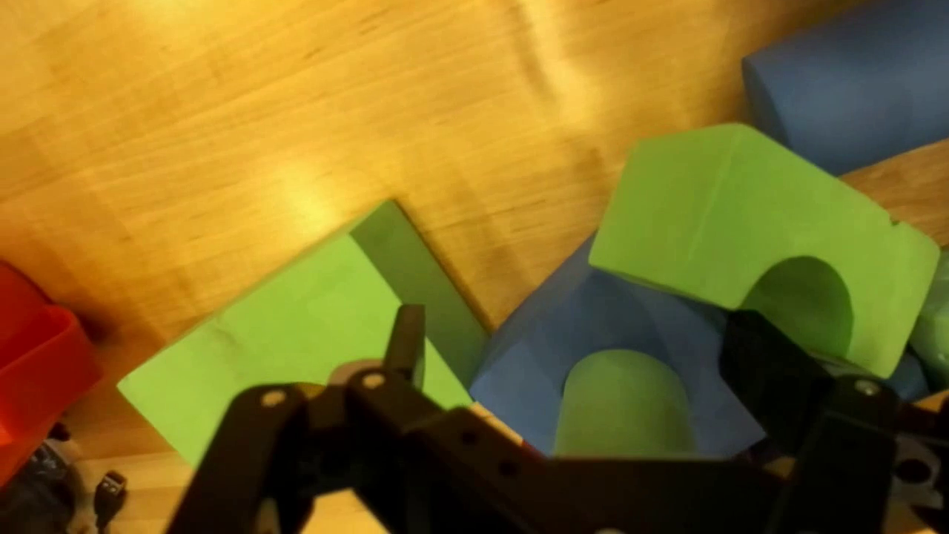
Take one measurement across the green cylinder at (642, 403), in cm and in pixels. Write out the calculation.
Real span ≈ 3.4 cm
Opposite edges: (561, 402), (687, 405)
Span in the image = √((687 − 561)² + (405 − 402)²) = 126 px
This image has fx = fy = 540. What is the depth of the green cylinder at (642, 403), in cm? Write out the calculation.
Distance from the camera = focal length × real span ÷ span in the image = 540 × 3.4 ÷ 126 = 14.6 cm
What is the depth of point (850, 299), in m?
0.129
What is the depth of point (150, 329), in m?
0.275
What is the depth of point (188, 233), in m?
0.242
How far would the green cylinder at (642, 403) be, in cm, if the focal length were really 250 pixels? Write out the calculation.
Distance from the camera = focal length × real span ÷ span in the image = 250 × 3.4 ÷ 126 = 6.7 cm
